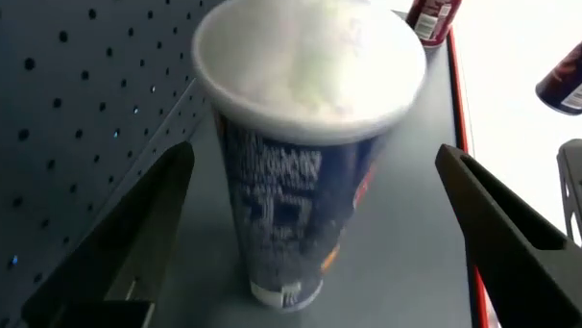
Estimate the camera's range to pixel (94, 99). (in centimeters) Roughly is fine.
About 20 cm
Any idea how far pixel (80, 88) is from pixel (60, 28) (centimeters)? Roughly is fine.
About 3 cm
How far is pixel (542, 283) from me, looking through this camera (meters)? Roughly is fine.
About 0.07 m
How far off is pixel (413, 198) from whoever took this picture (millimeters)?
About 306 mm
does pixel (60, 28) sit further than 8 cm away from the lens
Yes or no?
Yes
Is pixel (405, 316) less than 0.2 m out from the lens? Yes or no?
No
